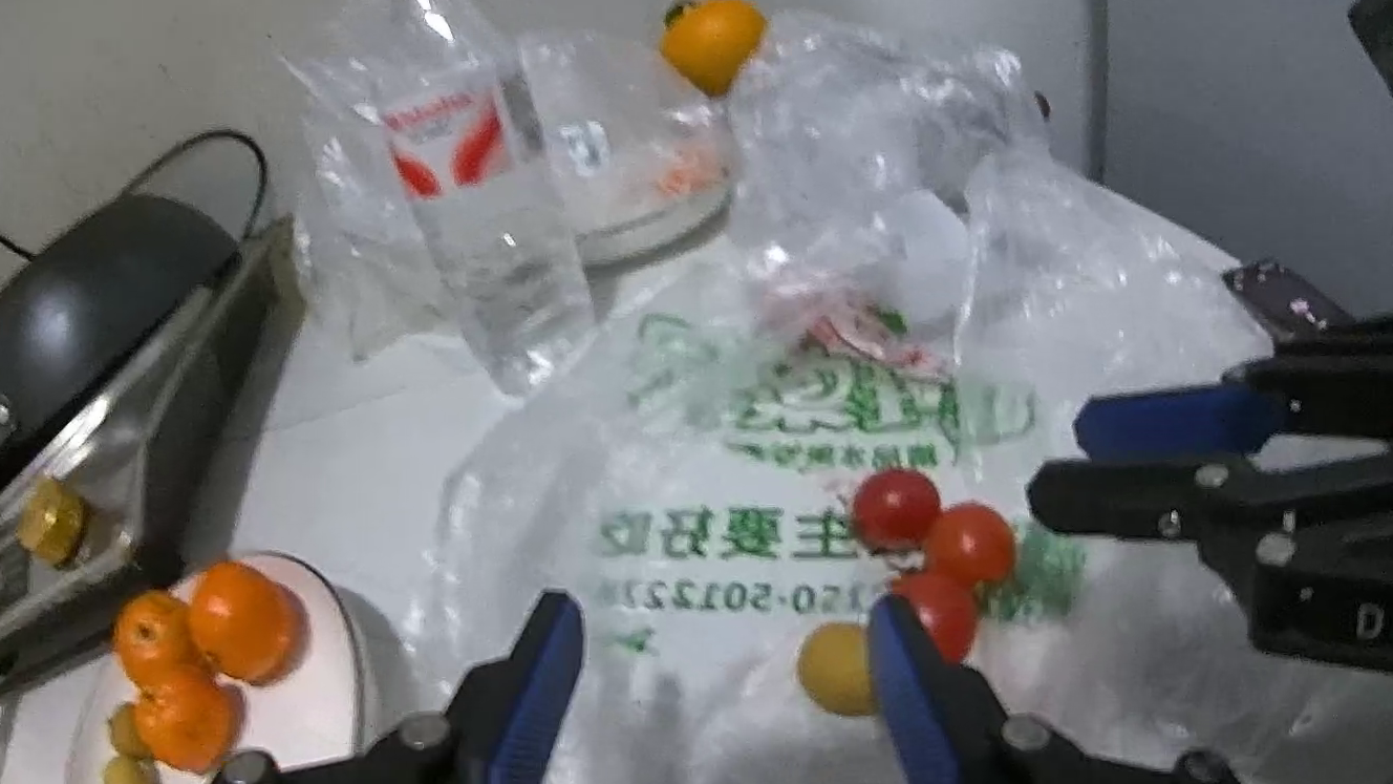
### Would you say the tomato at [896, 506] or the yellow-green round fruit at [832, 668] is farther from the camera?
The tomato.

